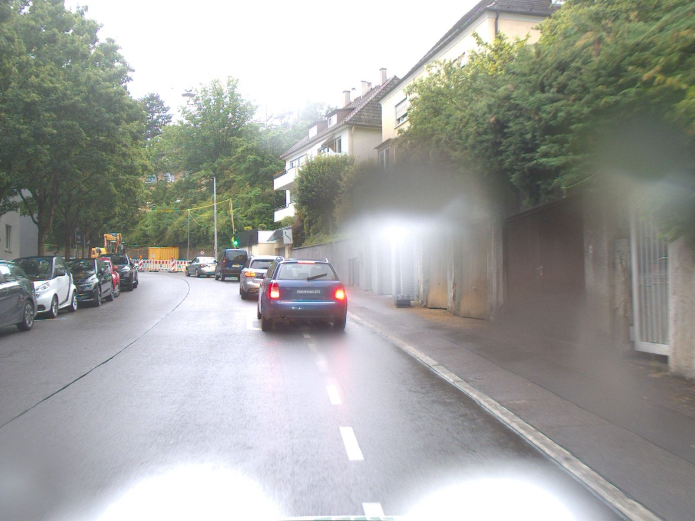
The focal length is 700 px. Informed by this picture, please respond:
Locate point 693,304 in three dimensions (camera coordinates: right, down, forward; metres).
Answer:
(3.81, 0.46, 7.80)

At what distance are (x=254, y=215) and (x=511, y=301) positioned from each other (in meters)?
54.9

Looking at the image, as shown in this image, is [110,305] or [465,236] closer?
[465,236]

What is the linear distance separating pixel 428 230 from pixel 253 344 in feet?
29.3

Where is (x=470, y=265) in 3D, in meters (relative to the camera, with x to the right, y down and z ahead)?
(2.93, 0.12, 16.78)

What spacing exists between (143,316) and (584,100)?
477 inches

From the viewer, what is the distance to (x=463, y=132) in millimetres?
12332

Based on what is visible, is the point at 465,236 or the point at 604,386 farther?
the point at 465,236

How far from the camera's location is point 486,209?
49.7ft

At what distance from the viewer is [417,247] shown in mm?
21166

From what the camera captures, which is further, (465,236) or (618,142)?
(465,236)

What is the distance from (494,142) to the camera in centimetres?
1078

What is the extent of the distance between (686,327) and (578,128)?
2629 millimetres

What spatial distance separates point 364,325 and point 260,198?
177ft

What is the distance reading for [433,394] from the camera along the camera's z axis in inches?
312

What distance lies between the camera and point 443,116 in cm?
1641

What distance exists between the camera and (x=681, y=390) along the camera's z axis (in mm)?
7421

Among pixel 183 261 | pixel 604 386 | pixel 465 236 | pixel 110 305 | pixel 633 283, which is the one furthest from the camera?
pixel 183 261

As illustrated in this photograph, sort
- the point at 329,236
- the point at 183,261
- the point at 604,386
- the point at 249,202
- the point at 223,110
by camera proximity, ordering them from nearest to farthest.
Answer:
1. the point at 604,386
2. the point at 329,236
3. the point at 183,261
4. the point at 249,202
5. the point at 223,110

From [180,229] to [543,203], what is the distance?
63576 mm

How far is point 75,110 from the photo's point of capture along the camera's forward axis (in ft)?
62.8

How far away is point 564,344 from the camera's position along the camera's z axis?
1082 centimetres

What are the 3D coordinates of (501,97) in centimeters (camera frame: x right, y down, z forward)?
(231, -234, 1060)
